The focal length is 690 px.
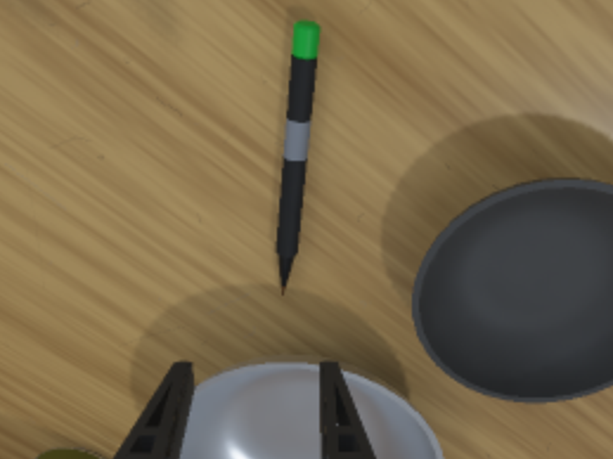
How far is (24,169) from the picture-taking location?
29.3cm

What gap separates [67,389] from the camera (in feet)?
1.162

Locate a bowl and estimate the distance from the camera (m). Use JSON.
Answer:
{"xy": [552, 289], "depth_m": 0.292}

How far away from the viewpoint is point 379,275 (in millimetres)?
302

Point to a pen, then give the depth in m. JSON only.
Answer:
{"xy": [297, 143], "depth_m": 0.265}

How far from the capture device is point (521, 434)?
1.113 feet

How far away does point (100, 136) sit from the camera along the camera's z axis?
28.2 centimetres

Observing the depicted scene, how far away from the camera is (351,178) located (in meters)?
0.280

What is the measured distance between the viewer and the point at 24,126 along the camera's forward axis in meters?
0.284

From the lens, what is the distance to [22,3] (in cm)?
26.0
